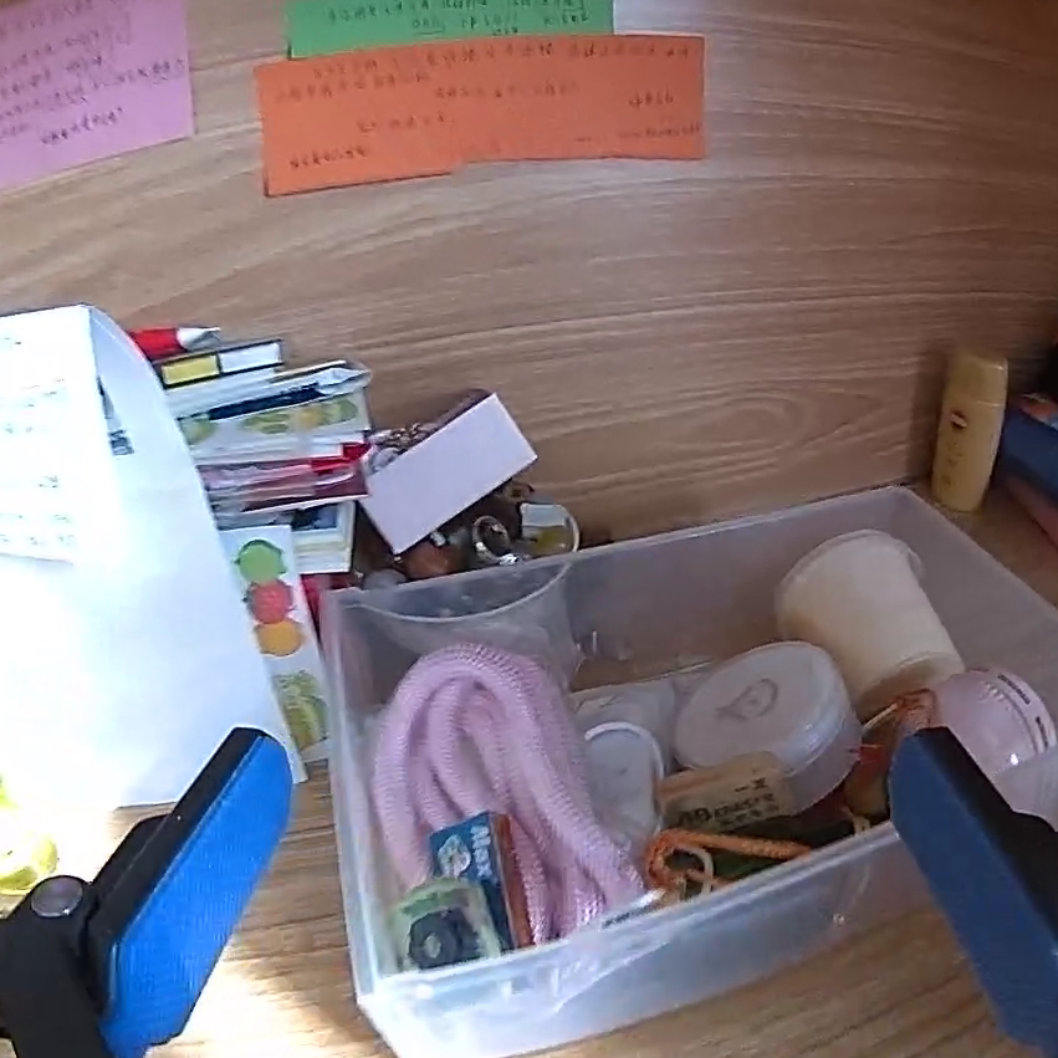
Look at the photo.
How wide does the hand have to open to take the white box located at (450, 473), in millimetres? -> 34 millimetres.
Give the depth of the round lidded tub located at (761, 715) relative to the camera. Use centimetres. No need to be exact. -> 25 centimetres.
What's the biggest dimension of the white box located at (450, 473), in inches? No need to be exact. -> 3 inches.
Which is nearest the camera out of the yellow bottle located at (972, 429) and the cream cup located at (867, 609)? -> The cream cup.
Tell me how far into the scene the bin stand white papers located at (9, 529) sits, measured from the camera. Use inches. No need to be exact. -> 7 inches.
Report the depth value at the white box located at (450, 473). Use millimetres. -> 307 millimetres.
